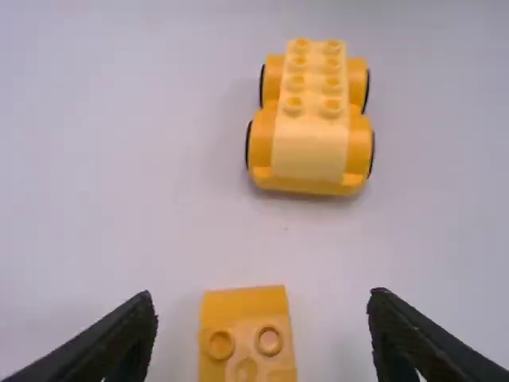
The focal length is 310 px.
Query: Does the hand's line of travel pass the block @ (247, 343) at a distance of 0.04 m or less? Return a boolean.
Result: True
